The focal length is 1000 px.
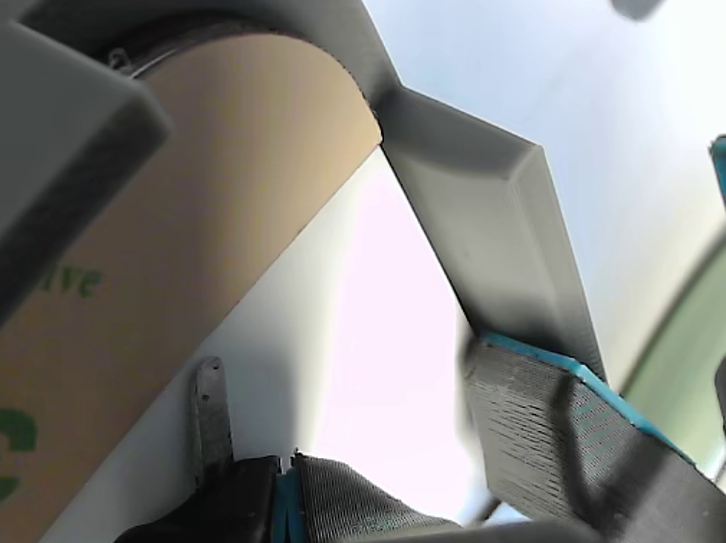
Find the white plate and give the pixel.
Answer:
(311, 335)

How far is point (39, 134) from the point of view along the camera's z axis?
0.07m

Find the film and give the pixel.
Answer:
(174, 246)

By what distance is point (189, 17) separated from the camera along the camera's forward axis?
92 millimetres

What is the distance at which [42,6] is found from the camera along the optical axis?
80mm

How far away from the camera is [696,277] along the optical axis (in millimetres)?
534

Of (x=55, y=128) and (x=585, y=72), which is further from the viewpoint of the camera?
(x=585, y=72)

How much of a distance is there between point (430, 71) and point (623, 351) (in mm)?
265

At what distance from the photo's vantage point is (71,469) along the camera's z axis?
9.9 cm

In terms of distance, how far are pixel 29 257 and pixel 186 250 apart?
3.3 centimetres

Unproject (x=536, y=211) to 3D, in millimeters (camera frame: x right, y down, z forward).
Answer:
(21, -7, 116)

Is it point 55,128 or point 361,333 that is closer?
point 55,128

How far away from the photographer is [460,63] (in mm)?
289

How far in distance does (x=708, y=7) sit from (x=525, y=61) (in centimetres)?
13.6

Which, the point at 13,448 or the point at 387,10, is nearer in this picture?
the point at 13,448

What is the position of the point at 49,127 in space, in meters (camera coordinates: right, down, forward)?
(-0.023, -0.011, 0.068)

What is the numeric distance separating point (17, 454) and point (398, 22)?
19.4 centimetres

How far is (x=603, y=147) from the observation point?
0.38m

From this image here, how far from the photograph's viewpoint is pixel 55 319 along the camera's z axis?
0.290 ft
